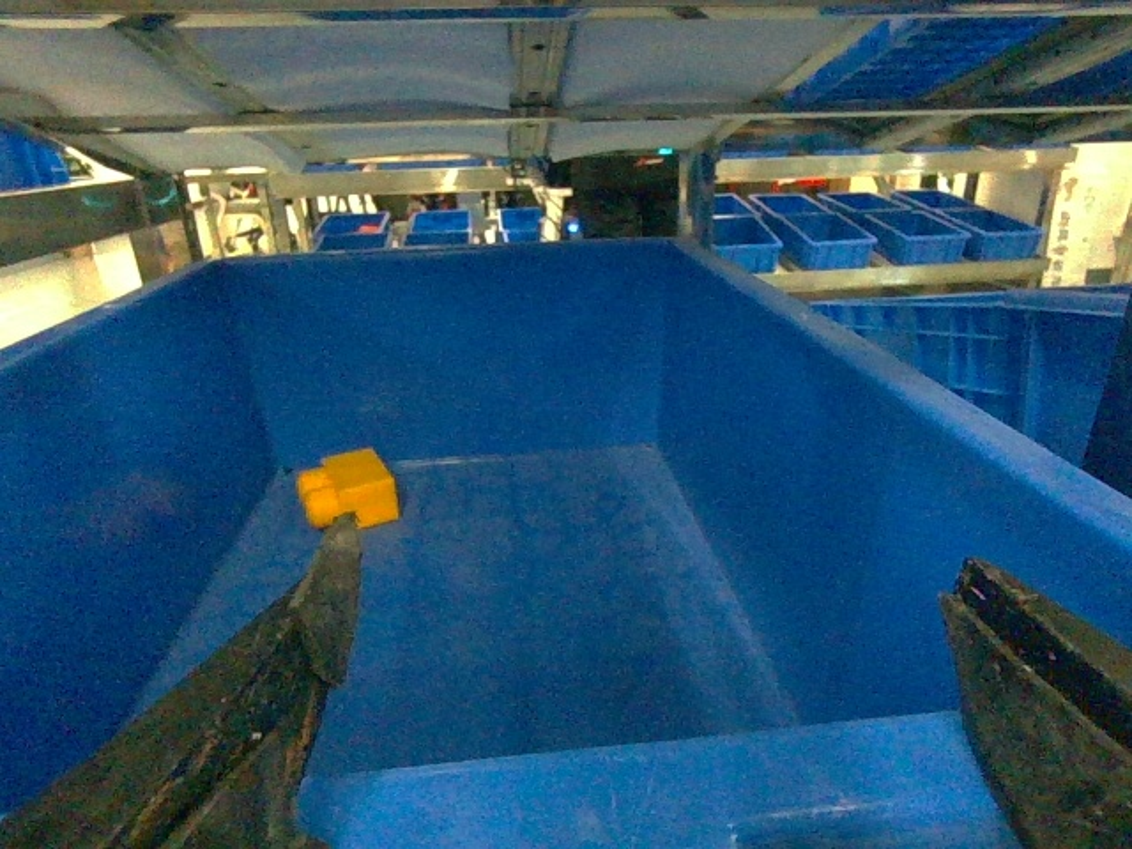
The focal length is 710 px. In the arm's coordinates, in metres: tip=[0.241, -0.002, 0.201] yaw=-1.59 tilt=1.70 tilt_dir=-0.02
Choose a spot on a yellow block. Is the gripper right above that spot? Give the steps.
Yellow block: pixel (351, 481)
Where the gripper would land: (644, 736)
Gap right in the picture ≈ -0.173 m
Gap up in the picture ≈ 0.355 m
Picture right, in the arm's axes = (cos(yaw), sin(yaw)) = (cos(-1.59), sin(-1.59)) = (-0.019, -1.000)
Picture up, in the arm's axes = (-sin(yaw), cos(yaw)) = (1.000, -0.019)
Move = gap right × picture right + gap up × picture up = -0.173 × (-0.019, -1.000) + 0.355 × (1.000, -0.019) = (0.358, 0.166) m
Goal = tip + move = (0.241, -0.002) + (0.358, 0.166) = (0.599, 0.164) m
Length of the move = √(0.358² + 0.166²) = 0.395 m
Lined up (within 0.02 m)? 0.395 ≥ 0.02, so no
